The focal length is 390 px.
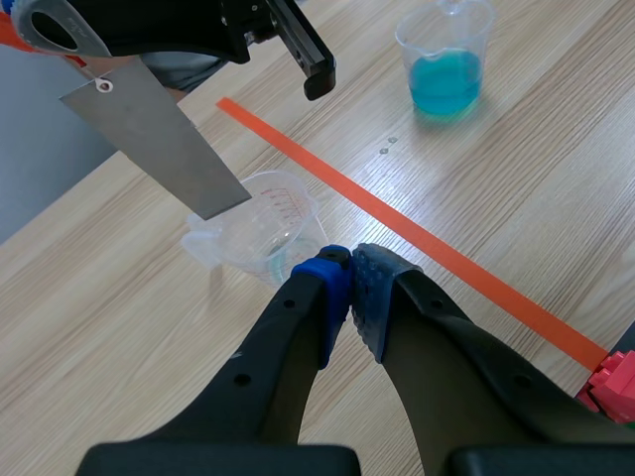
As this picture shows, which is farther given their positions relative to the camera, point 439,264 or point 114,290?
point 114,290

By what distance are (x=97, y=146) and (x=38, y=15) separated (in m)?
0.93

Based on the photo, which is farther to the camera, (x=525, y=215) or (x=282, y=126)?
(x=282, y=126)

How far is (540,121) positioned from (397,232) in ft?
0.64

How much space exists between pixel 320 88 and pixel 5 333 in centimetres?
50.7

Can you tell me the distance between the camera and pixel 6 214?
0.75m

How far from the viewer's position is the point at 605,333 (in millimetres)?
295

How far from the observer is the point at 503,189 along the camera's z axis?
375 millimetres

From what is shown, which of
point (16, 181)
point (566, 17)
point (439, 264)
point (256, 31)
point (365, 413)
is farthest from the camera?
point (16, 181)

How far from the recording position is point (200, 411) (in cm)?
6.0

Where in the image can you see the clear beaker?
(270,226)

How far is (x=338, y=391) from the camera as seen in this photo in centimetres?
32.7

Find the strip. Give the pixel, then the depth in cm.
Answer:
(154, 139), 17.9 cm

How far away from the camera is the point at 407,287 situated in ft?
0.32

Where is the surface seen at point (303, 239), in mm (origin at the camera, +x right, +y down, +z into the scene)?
(-14, -5, 321)

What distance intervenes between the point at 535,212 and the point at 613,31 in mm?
261

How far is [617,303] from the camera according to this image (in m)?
0.30

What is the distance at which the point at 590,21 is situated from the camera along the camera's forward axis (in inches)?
17.70

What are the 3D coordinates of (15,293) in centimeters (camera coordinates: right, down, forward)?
(-38.0, 5.9, 47.9)
